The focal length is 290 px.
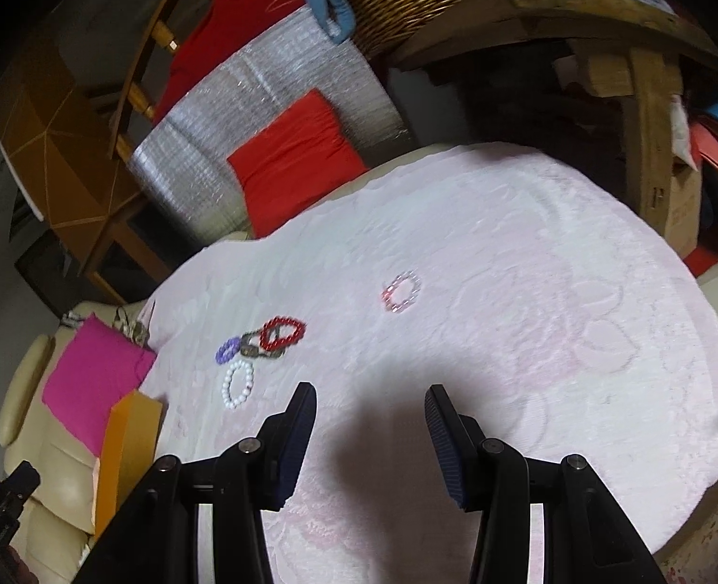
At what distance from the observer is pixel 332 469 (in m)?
0.197

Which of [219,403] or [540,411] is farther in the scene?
[219,403]

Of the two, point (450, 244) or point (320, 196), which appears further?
point (320, 196)

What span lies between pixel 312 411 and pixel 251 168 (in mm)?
978

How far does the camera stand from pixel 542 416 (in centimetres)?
14.7

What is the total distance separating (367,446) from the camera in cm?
19.8

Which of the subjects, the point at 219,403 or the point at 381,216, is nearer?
the point at 219,403

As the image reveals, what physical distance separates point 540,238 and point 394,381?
0.196m

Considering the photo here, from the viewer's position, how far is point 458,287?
0.856 feet

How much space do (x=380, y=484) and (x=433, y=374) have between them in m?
0.092

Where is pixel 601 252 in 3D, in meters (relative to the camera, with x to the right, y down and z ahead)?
(0.217, -0.041, 0.195)

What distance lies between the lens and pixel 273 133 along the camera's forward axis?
85.0 centimetres

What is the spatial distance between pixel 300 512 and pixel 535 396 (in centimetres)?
19.8

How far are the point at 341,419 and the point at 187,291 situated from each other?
27.58 inches

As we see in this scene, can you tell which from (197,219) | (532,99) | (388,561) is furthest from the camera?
(197,219)

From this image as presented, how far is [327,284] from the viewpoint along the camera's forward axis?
1.248 feet

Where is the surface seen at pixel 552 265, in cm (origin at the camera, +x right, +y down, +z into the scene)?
(17.1, -2.7, 21.7)

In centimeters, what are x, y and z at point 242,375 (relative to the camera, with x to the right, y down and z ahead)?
(-14.9, 10.4, 34.1)

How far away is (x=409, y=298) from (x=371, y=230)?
169 mm

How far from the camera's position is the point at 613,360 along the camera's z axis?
0.453ft

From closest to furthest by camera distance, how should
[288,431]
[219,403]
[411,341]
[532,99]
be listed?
[288,431] → [411,341] → [219,403] → [532,99]

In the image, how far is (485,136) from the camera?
0.868 metres

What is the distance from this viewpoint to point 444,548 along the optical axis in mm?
121
